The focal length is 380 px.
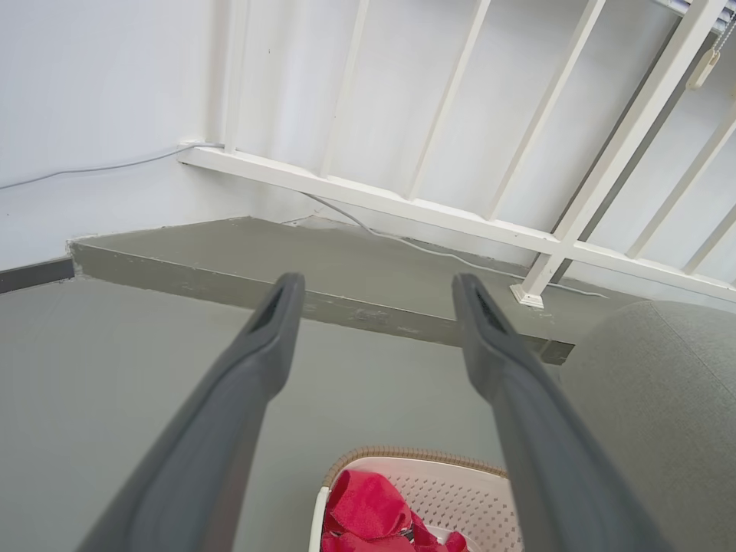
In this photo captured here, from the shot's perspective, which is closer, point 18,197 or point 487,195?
point 18,197

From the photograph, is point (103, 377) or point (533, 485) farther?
point (103, 377)

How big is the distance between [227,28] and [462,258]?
0.735 metres

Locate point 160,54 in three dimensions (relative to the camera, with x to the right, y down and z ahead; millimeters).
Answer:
(-341, -364, 590)

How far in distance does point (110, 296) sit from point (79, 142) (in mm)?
279

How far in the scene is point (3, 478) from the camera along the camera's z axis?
42.9 cm

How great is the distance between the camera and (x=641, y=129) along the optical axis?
73.6cm

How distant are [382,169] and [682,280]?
0.838m

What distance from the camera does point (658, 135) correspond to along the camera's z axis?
926mm

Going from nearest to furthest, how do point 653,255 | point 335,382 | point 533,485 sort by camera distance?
point 533,485
point 335,382
point 653,255

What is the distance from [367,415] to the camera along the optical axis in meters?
0.652

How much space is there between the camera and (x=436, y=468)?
0.477 metres

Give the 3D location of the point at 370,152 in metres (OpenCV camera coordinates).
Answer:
(0.008, -0.334, 0.997)

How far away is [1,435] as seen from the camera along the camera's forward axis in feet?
1.523

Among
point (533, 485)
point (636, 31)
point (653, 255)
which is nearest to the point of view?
point (533, 485)

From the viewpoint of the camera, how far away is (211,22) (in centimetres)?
61.4

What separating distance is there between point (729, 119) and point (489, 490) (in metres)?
0.886

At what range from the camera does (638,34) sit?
2.773ft

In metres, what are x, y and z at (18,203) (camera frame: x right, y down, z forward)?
(-0.562, -0.116, 0.572)

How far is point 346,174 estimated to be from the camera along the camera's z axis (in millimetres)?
1025

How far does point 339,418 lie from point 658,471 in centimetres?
45.2

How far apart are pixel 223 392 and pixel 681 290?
56.63 inches
